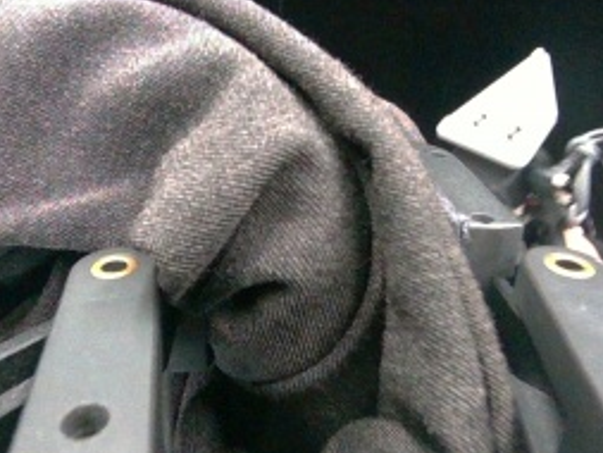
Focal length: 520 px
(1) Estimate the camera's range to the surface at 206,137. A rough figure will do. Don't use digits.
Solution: Seven centimetres.
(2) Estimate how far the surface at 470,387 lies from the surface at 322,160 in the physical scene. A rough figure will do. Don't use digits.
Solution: Four centimetres.
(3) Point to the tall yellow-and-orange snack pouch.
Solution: Not found.
